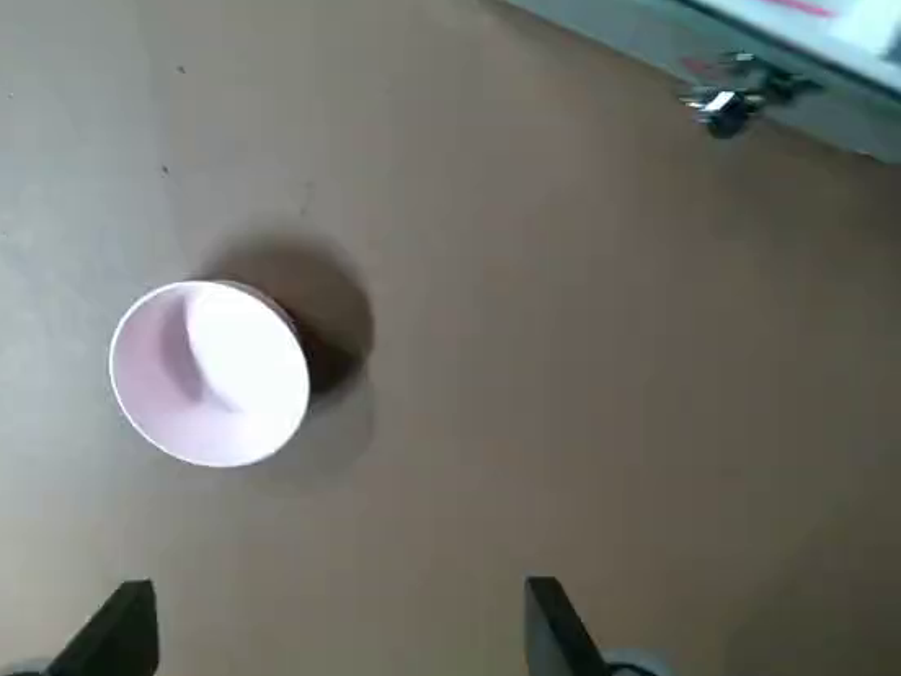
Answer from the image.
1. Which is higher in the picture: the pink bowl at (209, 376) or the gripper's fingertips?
the pink bowl at (209, 376)
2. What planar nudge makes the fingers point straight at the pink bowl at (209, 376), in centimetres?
left by 10.7, then up by 1.5
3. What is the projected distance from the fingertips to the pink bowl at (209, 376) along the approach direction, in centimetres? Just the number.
27.0
